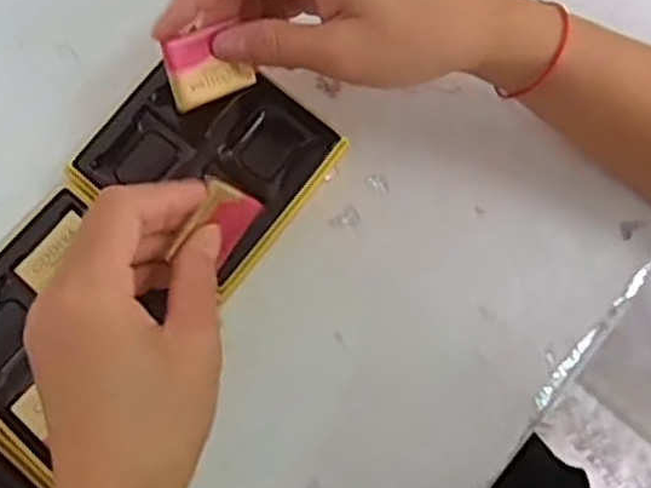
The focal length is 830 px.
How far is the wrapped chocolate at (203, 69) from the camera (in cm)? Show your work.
Opposite edges: (174, 104), (255, 71)
Physical size ≈ 3.9 cm
Size in pixels = √((255 − 174)² + (104 − 71)²) = 87 px
Depth = focal length × physical size ÷ size in pixels = 830 × 3.9 ÷ 87 = 37.2 cm
